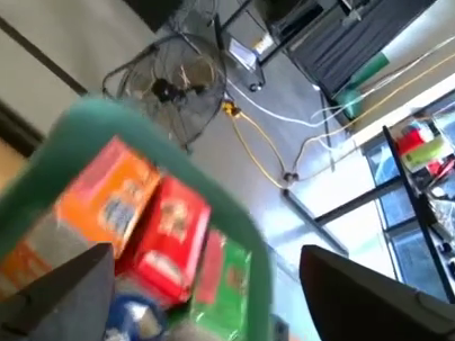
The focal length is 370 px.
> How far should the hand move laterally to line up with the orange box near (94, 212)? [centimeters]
That's 5.2 cm to the left.
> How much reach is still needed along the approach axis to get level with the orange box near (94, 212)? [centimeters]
Approximately 7.2 cm.
